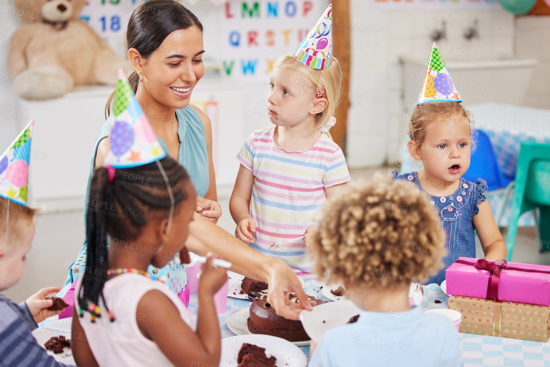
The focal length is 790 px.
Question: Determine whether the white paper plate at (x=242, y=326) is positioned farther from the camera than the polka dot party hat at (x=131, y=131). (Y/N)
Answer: Y

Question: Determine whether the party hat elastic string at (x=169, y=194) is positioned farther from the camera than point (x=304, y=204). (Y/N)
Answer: N

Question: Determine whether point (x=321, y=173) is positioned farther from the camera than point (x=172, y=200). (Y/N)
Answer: Y

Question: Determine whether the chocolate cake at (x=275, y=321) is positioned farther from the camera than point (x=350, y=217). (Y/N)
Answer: Y

